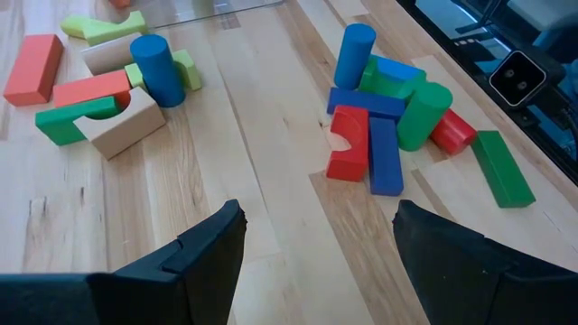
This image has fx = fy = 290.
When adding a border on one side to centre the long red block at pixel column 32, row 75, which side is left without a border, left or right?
right

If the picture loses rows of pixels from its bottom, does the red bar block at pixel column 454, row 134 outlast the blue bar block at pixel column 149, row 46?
no

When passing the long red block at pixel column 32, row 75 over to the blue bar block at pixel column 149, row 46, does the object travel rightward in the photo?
yes

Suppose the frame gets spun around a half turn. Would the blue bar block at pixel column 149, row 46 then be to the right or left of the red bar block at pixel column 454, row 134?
right

